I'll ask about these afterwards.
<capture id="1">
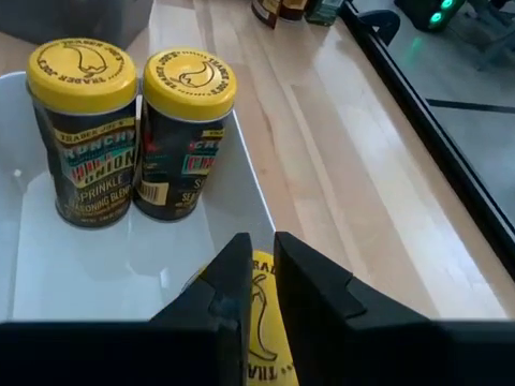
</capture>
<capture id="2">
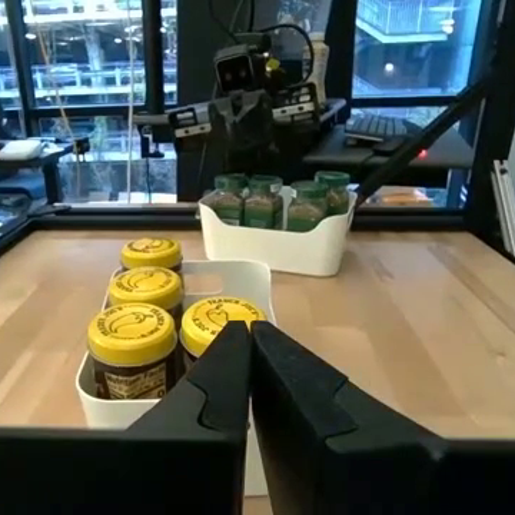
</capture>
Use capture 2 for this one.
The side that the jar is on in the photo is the left.
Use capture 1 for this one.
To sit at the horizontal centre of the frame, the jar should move right.
